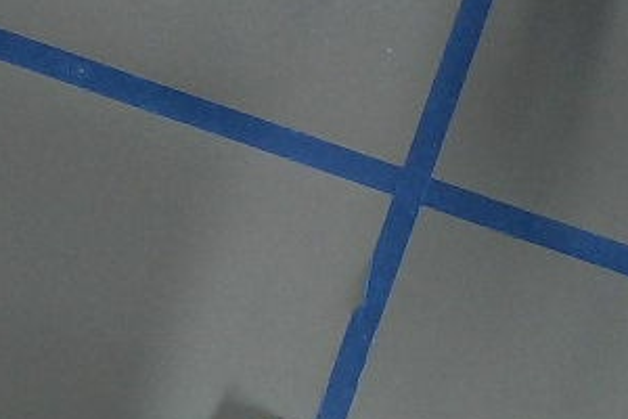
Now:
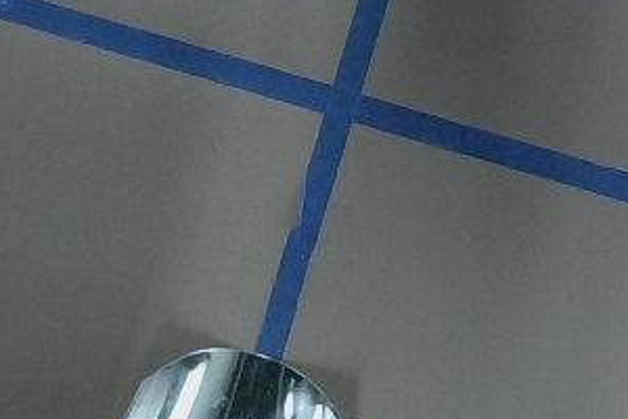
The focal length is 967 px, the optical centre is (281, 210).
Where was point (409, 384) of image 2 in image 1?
out of view
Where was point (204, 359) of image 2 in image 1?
out of view
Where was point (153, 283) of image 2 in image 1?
[217, 356]
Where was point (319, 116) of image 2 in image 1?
[388, 197]
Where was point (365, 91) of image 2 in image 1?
[435, 174]
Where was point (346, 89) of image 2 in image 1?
[416, 171]
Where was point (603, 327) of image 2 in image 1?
out of view
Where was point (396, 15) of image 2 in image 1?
[470, 101]
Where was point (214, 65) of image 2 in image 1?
[287, 143]
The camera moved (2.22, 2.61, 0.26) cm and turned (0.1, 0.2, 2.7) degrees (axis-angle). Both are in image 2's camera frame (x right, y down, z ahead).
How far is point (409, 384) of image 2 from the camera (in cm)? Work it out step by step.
Same point in image 1: out of view, so can't triangulate
Depth by eye ≈ 32.5 cm
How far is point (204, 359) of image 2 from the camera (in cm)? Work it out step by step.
Same point in image 1: out of view, so can't triangulate
Depth by eye ≈ 31.5 cm
